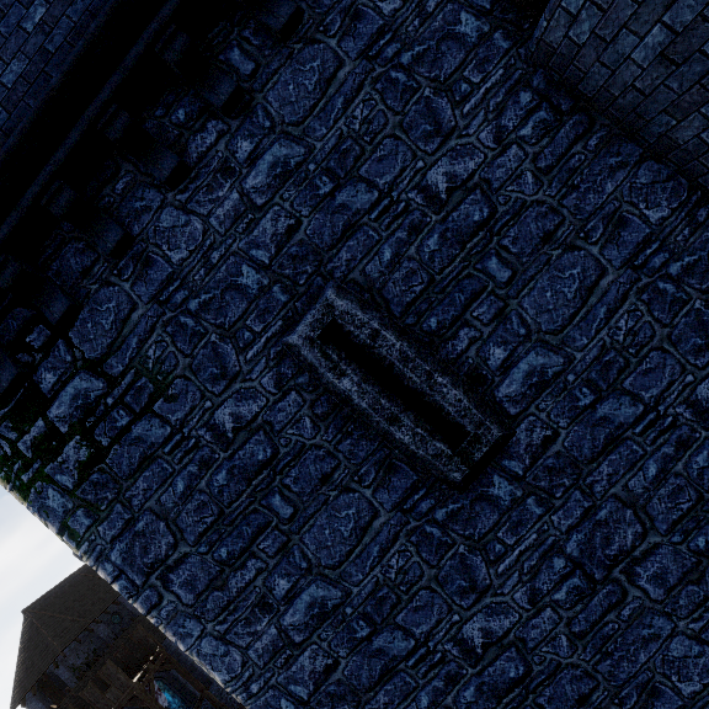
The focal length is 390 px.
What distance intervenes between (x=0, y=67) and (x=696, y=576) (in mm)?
8917

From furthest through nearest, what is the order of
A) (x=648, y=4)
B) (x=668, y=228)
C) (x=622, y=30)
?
(x=668, y=228) > (x=622, y=30) > (x=648, y=4)

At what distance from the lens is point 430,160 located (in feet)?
14.0

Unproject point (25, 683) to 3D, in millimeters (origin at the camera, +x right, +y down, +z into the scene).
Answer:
(-27526, 27482, 31630)

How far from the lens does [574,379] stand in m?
4.21

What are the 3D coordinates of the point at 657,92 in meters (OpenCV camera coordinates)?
(2.68, -2.31, 3.61)

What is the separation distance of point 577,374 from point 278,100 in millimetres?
4370

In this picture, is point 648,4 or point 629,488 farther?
point 629,488

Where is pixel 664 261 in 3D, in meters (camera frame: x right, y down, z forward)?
(3.16, -0.95, 4.16)

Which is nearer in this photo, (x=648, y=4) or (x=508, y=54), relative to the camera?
(x=648, y=4)

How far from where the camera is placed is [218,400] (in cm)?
440

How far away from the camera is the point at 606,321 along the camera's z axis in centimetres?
419

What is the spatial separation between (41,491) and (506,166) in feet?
21.0

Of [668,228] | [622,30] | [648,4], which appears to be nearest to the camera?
[648,4]

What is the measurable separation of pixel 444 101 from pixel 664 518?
16.2ft

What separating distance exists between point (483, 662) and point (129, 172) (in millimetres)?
6707

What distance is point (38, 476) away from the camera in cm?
451

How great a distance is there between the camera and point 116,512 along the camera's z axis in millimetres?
4473

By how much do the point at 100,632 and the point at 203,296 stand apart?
45256 millimetres

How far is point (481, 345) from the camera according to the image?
426 cm

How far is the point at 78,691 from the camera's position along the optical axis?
94.2ft

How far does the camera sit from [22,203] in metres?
4.05

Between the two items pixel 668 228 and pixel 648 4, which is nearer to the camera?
pixel 648 4
